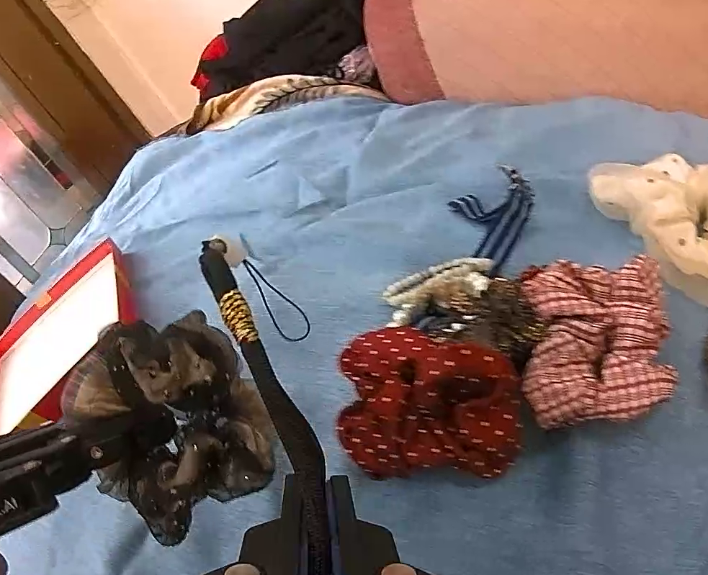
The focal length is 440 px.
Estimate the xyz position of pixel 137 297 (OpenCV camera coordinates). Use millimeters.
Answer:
(-226, 4, 428)

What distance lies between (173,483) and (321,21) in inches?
27.65

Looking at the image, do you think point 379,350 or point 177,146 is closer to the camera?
point 379,350

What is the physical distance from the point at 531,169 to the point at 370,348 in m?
0.22

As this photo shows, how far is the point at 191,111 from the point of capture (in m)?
1.18

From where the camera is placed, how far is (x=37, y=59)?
85.5cm

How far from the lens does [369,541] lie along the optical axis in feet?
0.27

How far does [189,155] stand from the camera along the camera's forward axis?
2.144 ft

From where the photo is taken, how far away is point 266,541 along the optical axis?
8.3 cm

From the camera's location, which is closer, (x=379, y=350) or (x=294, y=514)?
(x=294, y=514)

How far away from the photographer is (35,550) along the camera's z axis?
0.771 ft

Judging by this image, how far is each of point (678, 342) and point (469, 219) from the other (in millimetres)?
169

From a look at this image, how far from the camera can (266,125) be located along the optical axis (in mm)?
591

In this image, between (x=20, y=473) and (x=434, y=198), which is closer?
(x=20, y=473)

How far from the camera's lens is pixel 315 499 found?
0.337ft

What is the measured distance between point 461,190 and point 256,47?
559mm

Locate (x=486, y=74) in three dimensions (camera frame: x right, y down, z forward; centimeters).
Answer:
(15.8, -25.7, 46.4)

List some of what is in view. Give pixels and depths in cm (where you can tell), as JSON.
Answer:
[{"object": "cream scrunchie", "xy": [691, 229]}, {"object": "pearl bracelet", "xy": [431, 283]}, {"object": "red dotted scrunchie", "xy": [431, 409], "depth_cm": 17.2}, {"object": "black cord lanyard", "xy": [276, 380]}, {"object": "pink checked scrunchie", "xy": [597, 337], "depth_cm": 17.0}]
